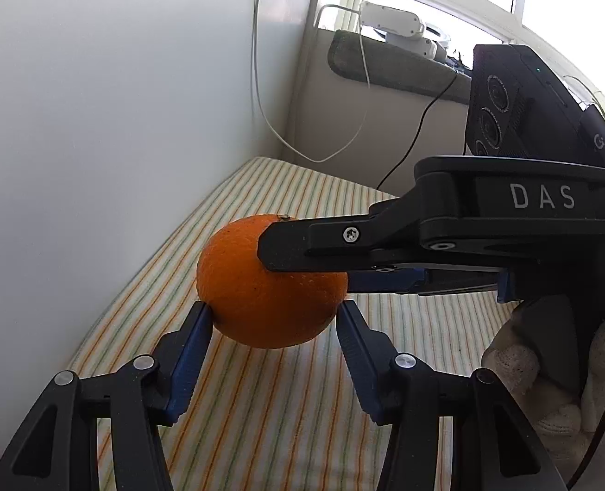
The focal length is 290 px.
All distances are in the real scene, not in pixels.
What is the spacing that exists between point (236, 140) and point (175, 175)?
0.375 ft

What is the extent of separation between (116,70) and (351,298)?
211mm

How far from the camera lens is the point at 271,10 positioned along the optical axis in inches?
9.05

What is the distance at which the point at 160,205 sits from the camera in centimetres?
18.8

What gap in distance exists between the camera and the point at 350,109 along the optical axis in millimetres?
438

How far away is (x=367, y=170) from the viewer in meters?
0.485

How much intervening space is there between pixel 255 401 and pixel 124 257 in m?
0.121

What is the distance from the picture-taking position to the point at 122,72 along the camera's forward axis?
10.1 cm

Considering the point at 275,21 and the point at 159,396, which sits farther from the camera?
the point at 275,21

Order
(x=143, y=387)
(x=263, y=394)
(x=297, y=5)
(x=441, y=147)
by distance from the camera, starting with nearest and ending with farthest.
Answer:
1. (x=143, y=387)
2. (x=263, y=394)
3. (x=297, y=5)
4. (x=441, y=147)

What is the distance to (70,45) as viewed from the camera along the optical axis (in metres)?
0.062

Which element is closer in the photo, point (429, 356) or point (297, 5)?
point (429, 356)

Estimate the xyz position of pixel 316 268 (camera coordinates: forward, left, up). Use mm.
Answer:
(92, -5, -7)

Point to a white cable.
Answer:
[255,64]

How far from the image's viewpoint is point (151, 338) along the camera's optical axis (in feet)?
0.480

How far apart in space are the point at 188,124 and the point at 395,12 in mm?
424

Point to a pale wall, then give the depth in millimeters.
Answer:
(72, 110), 82 millimeters

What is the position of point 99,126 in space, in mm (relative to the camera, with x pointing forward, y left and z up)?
(102, 96, 57)

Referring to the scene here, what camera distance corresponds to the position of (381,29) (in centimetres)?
38.2
